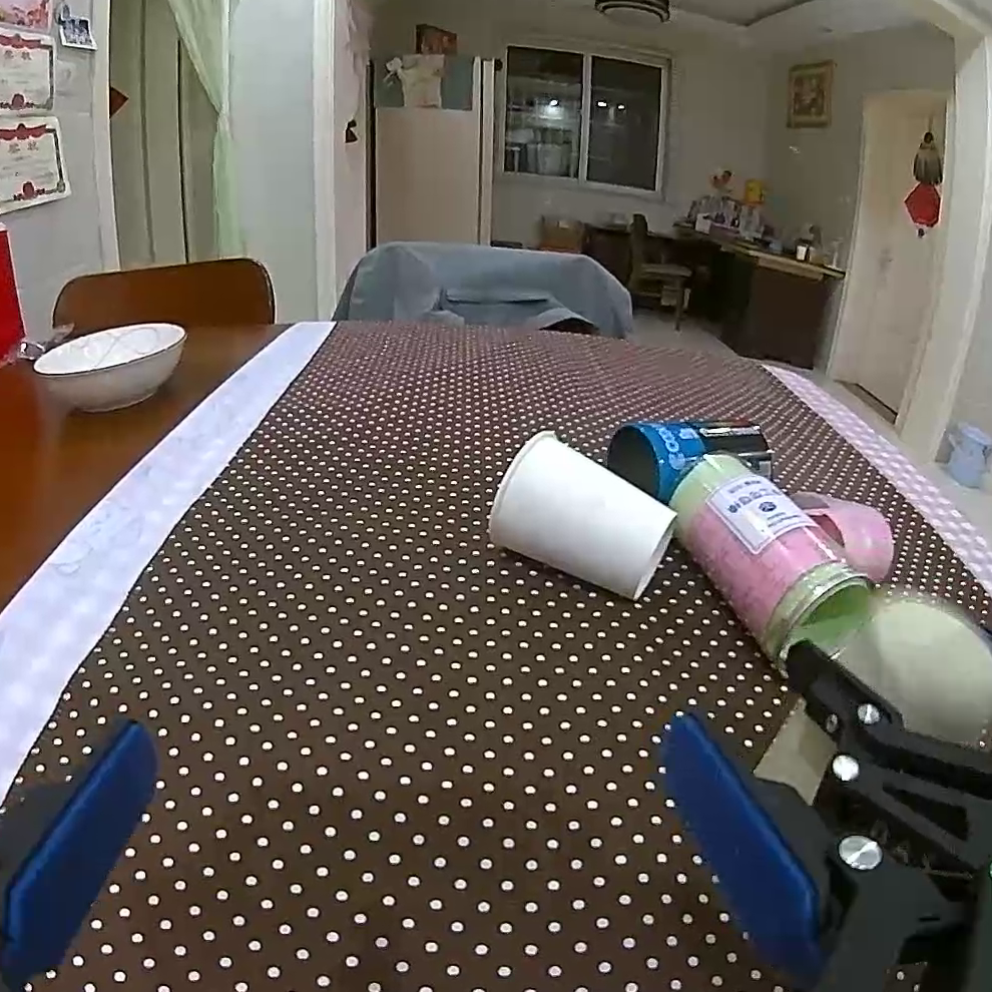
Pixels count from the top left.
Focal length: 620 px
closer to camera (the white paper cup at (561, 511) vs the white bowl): The white paper cup.
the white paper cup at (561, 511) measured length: 0.09 metres.
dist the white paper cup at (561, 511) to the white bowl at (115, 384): 0.45 metres.
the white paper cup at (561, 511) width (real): 0.06 metres.
